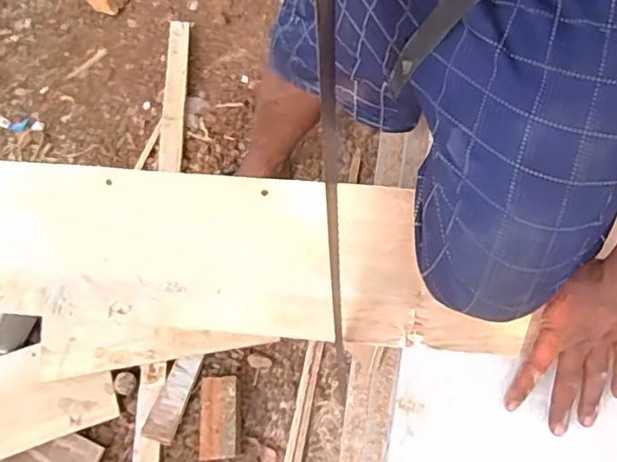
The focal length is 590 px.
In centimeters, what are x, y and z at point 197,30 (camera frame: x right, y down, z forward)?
(-24.2, -45.4, 131.9)

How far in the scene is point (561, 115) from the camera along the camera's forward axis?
390 millimetres

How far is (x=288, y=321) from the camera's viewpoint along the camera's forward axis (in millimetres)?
588

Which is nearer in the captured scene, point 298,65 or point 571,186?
point 571,186

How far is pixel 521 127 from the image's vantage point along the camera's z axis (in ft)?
1.338

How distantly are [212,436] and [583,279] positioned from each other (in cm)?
70.5

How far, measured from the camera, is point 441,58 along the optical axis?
45.2 cm

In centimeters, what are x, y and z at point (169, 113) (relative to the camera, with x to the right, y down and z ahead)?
(-27.1, -24.3, 121.1)

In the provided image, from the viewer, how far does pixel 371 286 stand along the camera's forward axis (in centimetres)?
58.9

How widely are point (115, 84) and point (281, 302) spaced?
0.907m

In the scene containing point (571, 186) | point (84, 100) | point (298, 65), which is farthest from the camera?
point (84, 100)

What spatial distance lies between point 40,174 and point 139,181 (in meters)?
0.114

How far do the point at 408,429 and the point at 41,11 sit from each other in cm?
127.3

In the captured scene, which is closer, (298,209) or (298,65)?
(298,209)

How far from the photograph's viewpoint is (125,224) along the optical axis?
64.2 centimetres

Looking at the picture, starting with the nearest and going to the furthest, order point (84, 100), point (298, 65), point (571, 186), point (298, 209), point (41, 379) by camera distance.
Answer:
1. point (571, 186)
2. point (298, 209)
3. point (298, 65)
4. point (41, 379)
5. point (84, 100)

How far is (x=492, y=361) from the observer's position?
0.562 m

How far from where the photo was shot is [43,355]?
110.1cm

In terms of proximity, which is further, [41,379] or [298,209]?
[41,379]

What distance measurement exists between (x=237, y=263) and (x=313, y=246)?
0.079 m

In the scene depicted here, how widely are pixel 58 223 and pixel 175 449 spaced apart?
1.761ft

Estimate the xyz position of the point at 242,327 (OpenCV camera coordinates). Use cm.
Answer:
(-6.0, 9.0, 59.6)

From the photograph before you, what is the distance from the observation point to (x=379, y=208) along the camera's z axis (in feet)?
1.987
